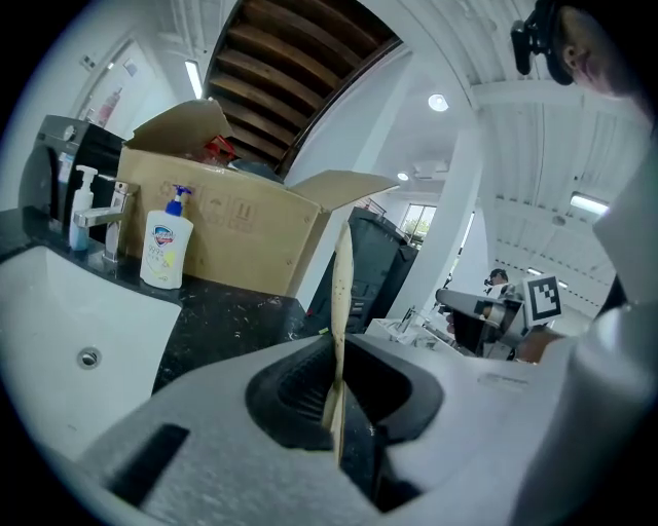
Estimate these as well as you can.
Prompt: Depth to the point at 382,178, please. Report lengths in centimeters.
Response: 48.1 cm

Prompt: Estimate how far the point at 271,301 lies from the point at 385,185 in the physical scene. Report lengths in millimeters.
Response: 466 mm

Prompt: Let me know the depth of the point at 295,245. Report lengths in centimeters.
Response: 38.3 cm

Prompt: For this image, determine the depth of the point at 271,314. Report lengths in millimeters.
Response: 338 mm

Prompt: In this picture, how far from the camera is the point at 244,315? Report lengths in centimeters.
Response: 28.5 cm

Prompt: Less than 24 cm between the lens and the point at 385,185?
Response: No

